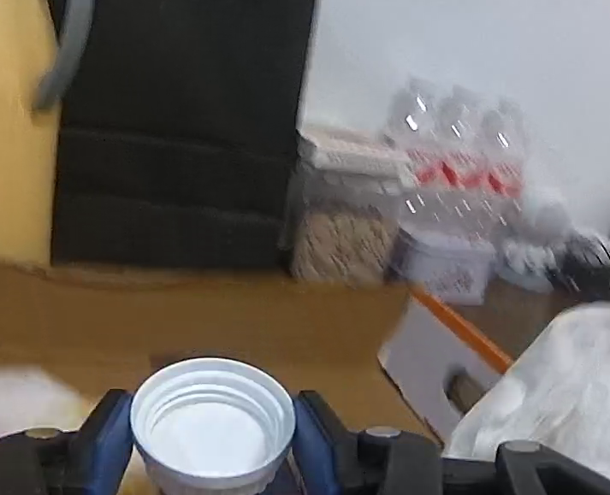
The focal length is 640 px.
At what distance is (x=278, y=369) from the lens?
0.459 m

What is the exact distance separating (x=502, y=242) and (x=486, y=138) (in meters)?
0.141

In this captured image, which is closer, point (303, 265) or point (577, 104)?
point (303, 265)

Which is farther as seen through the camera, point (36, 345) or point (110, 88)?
point (110, 88)

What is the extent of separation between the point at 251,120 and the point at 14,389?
38.1cm

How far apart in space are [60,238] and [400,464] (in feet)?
1.794

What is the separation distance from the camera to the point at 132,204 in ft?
1.938

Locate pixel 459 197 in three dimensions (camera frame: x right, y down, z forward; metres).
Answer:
(0.186, -0.060, 0.748)

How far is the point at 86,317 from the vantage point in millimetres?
404

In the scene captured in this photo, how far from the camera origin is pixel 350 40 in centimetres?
70.9

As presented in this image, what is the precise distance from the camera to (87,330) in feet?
1.337

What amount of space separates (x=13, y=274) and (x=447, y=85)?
0.567 m

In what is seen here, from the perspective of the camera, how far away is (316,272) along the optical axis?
650 mm

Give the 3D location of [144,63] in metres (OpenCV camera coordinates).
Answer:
(-0.146, -0.171, 0.562)

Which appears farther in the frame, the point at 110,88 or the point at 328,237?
the point at 328,237

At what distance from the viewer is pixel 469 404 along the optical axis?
0.393 meters

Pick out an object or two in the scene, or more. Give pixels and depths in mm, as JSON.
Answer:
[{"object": "open cardboard box", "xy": [186, 311], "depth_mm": 425}, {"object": "black paper bag", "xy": [186, 106], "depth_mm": 581}, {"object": "white threaded cap", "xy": [211, 418], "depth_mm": 150}]

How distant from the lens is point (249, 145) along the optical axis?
1.977 feet
